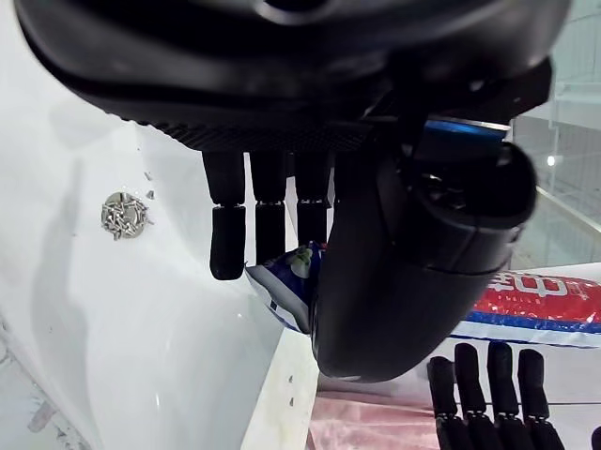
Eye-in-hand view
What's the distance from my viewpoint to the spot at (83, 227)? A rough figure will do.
Judging by eye, the spot at (83, 227) is 32 centimetres from the camera.
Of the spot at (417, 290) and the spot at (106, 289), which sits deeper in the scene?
Between the spot at (417, 290) and the spot at (106, 289), the one lying at greater depth is the spot at (106, 289).
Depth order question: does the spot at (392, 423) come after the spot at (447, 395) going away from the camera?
yep
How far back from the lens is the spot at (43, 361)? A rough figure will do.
The camera sees the spot at (43, 361) at a depth of 24 centimetres.
